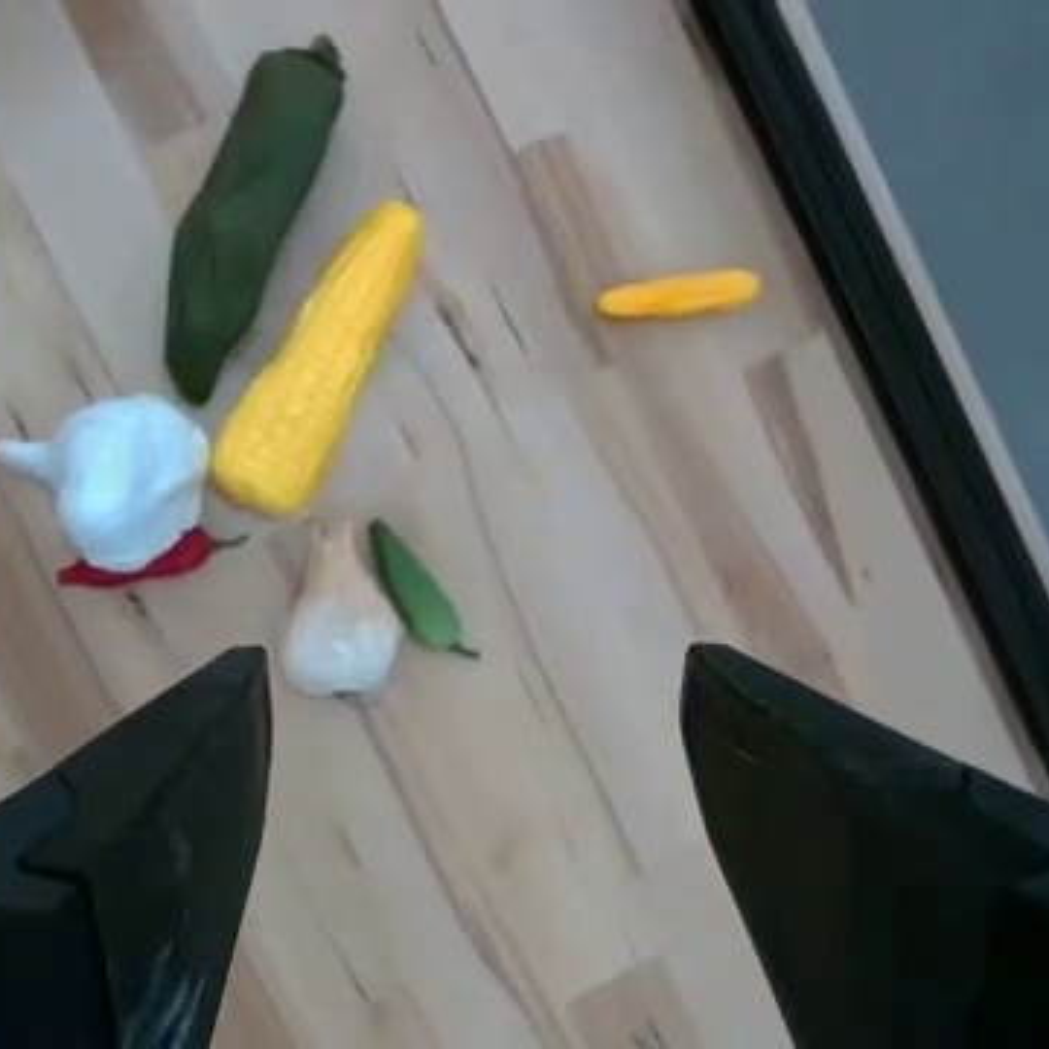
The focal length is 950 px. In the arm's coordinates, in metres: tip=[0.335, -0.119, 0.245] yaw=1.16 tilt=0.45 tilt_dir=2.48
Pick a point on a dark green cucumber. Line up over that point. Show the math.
Dark green cucumber: at (249, 205)
Where the gripper would land: (347, 633)
Gap right in the image ≈ -0.036 m
Gap up in the image ≈ 0.146 m
Image right, in the arm's axes = (cos(yaw), sin(yaw)) = (cos(1.16), sin(1.16)) = (0.399, 0.917)
Image up, in the arm's axes = (-sin(yaw), cos(yaw)) = (-0.917, 0.399)
Move = gap right · image right + gap up · image up = -0.036 · (0.399, 0.917) + 0.146 · (-0.917, 0.399) = (-0.148, 0.025) m
Goal = tip + move = (0.335, -0.119) + (-0.148, 0.025) = (0.187, -0.094) m
Distance to move = √((-0.148)² + 0.025²) = 0.150 m
Lined up before the move (within 0.02 m)? 0.150 ≥ 0.02, so no
